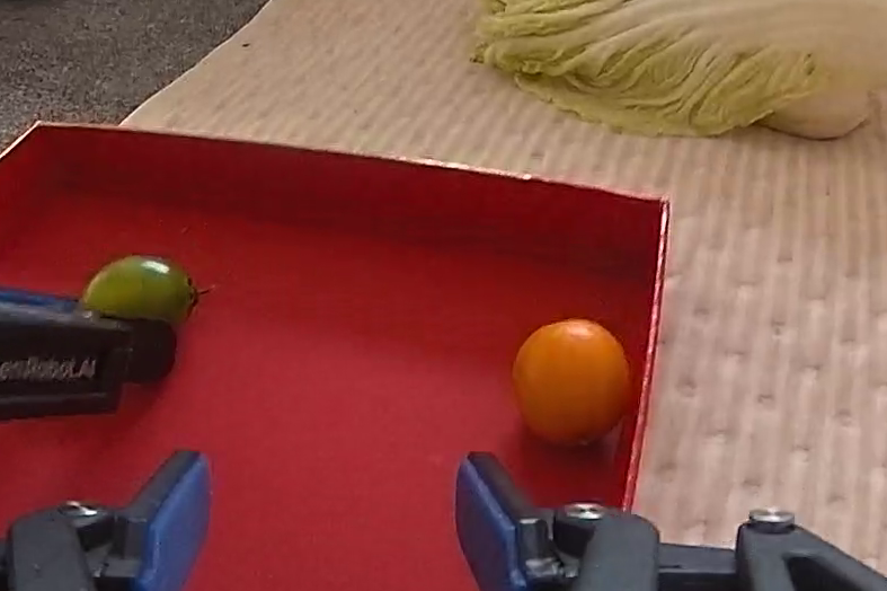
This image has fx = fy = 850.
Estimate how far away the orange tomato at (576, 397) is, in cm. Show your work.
Actual size ≈ 3.3 cm
Opposite edges: (560, 320), (586, 445)
Apparent size = √((586 − 560)² + (445 − 320)²) = 128 px
Distance = focal length × actual size / apparent size = 850 × 3.3 / 128 = 21.9 cm
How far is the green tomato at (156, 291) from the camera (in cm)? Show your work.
Actual size ≈ 3.5 cm
Opposite edges: (89, 281), (197, 297)
Apparent size = √((197 − 89)² + (297 − 281)²) = 109 px
Distance = focal length × actual size / apparent size = 850 × 3.5 / 109 = 27.3 cm
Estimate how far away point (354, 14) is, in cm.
43.1
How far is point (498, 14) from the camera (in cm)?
35.7
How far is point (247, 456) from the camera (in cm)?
23.0
